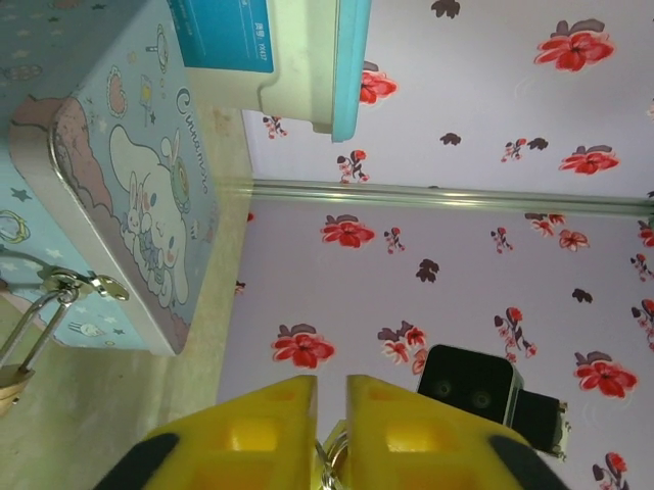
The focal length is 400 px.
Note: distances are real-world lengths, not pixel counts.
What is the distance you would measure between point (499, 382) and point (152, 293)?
17.5 centimetres

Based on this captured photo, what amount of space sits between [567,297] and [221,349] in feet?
2.33

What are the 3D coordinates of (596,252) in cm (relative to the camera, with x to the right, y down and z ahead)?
(60.7, 1.8, 89.8)

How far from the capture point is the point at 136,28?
176mm

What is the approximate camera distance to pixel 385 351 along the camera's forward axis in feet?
2.54

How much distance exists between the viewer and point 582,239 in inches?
35.93

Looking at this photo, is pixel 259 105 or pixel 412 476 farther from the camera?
pixel 259 105

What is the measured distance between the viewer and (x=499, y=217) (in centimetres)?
93.2

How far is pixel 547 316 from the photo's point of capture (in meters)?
0.82

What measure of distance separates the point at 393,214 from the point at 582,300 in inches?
17.25

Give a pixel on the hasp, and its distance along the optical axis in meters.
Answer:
(77, 284), 0.187 meters

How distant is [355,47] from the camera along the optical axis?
25.9 centimetres

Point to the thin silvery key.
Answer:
(329, 456)

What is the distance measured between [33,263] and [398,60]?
2.053 feet

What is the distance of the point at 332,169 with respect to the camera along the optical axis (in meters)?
0.89

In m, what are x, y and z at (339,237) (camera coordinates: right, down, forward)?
(0.028, -0.016, 0.894)

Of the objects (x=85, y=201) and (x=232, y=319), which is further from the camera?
(x=232, y=319)

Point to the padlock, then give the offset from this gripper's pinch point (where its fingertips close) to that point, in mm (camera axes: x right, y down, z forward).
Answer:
(10, 380), offset (-148, 33, 89)

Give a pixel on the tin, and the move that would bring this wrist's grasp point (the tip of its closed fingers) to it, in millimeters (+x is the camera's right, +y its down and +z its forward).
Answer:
(133, 204), offset (-90, -48, 88)

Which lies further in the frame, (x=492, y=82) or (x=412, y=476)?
(x=492, y=82)

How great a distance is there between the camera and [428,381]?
0.616 ft
